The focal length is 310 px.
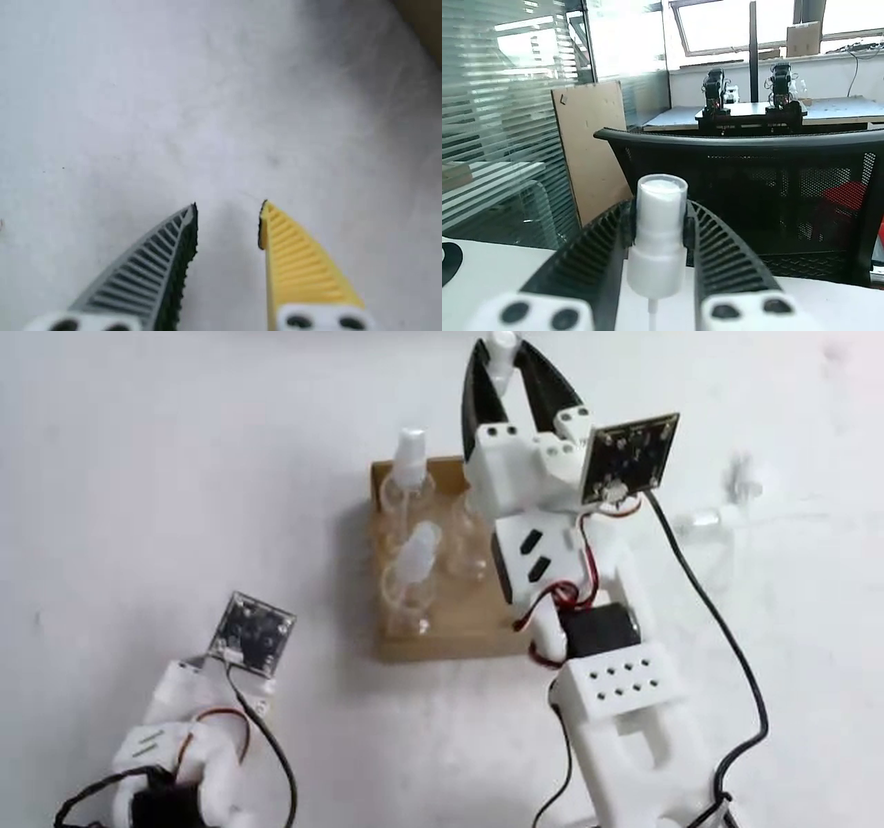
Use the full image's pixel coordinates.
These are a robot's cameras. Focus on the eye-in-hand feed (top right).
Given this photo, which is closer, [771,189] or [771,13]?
[771,189]

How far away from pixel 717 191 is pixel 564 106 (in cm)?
63.6

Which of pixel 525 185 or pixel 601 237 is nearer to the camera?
pixel 601 237

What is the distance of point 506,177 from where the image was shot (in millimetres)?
922

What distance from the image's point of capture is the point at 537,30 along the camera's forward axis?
1.034 meters

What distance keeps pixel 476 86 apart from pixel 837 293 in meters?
0.932

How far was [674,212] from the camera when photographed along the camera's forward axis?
0.128 m

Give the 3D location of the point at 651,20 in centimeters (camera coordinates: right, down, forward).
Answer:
(-10.7, -89.4, 191.8)

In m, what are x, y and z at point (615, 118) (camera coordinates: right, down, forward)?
(-0.216, -0.193, 1.263)

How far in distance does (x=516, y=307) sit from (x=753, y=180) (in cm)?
53.1

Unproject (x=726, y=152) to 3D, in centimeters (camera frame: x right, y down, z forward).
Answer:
(9.6, -2.3, 52.4)

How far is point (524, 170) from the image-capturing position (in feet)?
3.240

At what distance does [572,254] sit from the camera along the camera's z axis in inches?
3.84

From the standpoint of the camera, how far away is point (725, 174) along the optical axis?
0.572 m

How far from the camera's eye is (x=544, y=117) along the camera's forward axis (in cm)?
106.7

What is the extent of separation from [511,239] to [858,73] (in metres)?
2.231

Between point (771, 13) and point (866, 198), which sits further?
point (771, 13)

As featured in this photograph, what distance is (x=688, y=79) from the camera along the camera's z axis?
2352 mm

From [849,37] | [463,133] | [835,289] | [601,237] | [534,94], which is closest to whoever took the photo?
[601,237]

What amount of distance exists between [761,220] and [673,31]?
2059 millimetres

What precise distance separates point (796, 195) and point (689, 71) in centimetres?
192.8

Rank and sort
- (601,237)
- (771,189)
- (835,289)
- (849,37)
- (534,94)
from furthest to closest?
1. (849,37)
2. (534,94)
3. (771,189)
4. (835,289)
5. (601,237)

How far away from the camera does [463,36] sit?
0.793 m
